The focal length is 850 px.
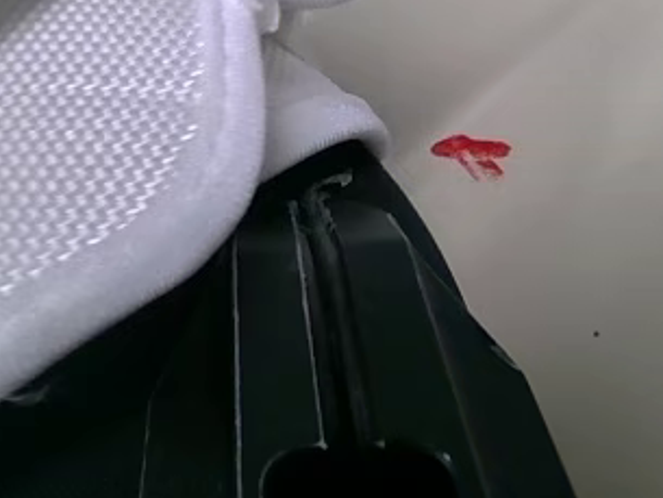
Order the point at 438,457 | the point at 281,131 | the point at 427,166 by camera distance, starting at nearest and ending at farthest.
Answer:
the point at 438,457
the point at 281,131
the point at 427,166

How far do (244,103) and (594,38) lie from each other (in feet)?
0.33

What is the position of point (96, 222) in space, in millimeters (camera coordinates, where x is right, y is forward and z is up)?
(-19, 68, 2)

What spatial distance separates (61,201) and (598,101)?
101 millimetres

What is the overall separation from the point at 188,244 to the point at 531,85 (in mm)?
95

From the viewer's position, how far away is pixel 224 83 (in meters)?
0.08

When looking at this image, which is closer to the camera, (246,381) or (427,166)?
(246,381)

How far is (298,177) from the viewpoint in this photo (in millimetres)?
84

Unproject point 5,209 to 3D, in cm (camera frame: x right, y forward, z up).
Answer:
(-2.7, 6.9, 0.3)

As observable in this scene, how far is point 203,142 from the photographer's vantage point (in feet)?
0.24

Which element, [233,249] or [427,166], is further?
[427,166]

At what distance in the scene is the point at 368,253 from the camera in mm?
69

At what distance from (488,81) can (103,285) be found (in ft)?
0.33

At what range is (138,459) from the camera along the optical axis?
0.07m

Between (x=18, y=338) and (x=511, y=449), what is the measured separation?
1.44 inches

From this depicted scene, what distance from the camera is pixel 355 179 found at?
87 mm

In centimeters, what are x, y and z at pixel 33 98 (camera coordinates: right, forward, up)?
(-2.7, 7.5, 1.4)

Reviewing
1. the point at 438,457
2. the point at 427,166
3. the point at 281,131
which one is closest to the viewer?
the point at 438,457

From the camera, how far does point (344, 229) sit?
72mm

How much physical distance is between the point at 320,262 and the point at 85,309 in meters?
0.02

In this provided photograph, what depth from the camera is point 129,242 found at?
0.07 metres

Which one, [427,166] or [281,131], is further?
[427,166]

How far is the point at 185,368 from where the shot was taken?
63 mm
